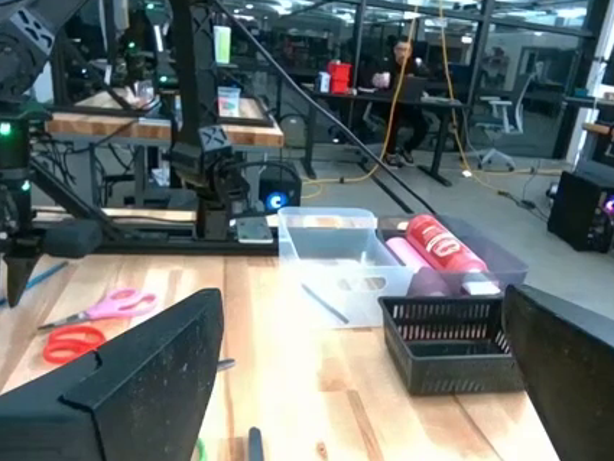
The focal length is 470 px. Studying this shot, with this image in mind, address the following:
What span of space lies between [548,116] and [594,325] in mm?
5687

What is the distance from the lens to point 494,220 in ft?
12.69

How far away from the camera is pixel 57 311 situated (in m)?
0.52

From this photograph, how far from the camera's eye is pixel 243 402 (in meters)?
0.42

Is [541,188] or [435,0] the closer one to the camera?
[435,0]

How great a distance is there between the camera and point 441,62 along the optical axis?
14.556ft

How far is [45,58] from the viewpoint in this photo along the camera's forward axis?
0.46m

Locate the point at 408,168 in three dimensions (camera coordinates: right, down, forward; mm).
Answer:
(1094, -669, 5073)

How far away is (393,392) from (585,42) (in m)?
5.46

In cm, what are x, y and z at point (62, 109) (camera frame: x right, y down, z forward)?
(-85.1, -42.4, 169.3)

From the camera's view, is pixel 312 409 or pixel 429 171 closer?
pixel 312 409

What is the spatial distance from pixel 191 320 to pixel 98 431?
3.0 centimetres

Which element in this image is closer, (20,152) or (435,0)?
(20,152)

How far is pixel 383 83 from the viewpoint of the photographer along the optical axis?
4.20 m

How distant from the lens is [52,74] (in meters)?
1.77

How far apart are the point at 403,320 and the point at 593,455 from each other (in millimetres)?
443

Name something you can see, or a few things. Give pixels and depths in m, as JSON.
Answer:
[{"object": "tub", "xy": [340, 243], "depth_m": 0.699}, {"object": "pink bottle", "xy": [441, 247], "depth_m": 0.585}, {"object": "black tray", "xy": [448, 330], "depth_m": 0.525}]

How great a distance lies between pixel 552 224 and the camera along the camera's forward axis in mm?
3608
